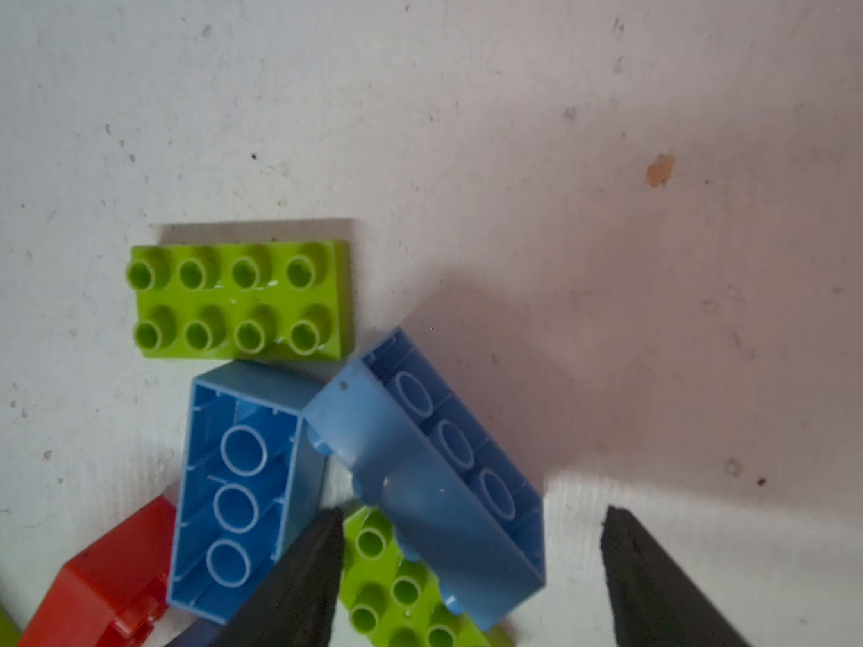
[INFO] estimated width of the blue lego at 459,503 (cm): 3
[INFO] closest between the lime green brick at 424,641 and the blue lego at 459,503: blue lego
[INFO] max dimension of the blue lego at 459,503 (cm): 6
